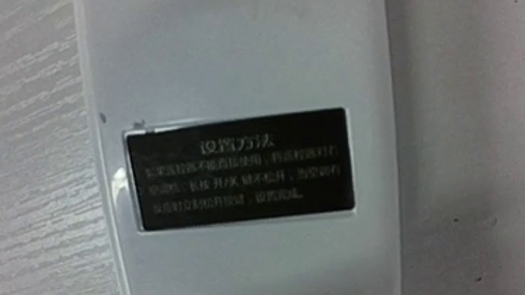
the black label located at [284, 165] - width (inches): 0.6
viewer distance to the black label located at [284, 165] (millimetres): 78
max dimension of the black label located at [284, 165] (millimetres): 36
